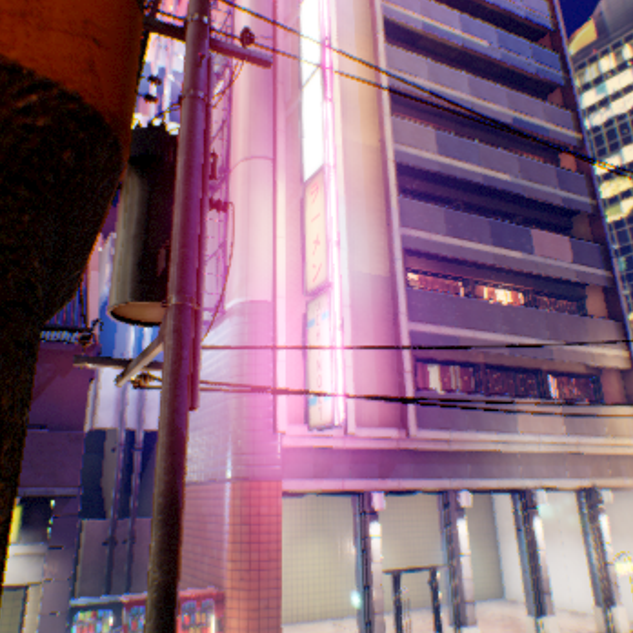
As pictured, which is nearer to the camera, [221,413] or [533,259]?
[221,413]

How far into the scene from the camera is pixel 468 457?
1756 centimetres

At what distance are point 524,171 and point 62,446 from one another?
18.7 m

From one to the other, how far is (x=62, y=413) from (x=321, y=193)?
333 inches

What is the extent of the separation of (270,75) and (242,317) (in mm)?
7988

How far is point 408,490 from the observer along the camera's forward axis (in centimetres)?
1666

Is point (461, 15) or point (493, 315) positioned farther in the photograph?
point (461, 15)

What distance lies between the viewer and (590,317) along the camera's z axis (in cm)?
2173

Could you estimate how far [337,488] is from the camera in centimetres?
1533

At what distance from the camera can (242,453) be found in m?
14.6

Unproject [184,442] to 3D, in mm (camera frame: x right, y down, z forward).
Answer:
(-888, 830, 3962)

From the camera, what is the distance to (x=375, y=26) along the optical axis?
2046 cm

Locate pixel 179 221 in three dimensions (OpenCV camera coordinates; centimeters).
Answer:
(-105, -74, 437)

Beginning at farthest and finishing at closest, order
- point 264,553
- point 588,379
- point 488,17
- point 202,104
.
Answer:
point 488,17 > point 588,379 > point 264,553 > point 202,104

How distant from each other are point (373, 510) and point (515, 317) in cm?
832

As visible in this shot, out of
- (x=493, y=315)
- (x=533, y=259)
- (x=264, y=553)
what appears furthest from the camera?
(x=533, y=259)

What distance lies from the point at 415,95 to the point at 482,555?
1926 cm

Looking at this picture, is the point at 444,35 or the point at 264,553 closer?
the point at 264,553

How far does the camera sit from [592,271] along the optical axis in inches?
883

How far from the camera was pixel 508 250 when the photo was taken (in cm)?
2056

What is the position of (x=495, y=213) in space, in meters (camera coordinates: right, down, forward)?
(7.13, -4.18, 23.14)

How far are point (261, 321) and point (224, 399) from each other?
229 cm

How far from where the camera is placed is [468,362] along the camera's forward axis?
20283 mm
